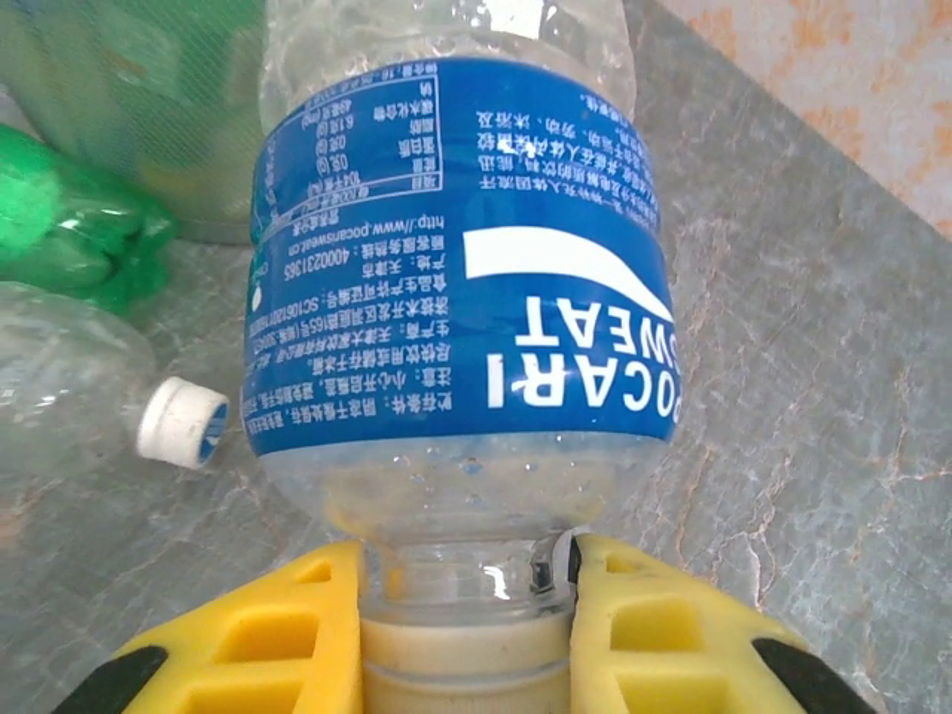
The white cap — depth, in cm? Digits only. 20.7
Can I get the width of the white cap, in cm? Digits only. 2.7
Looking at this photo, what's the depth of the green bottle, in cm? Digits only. 22.5
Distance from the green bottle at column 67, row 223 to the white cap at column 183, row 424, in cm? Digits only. 9.5
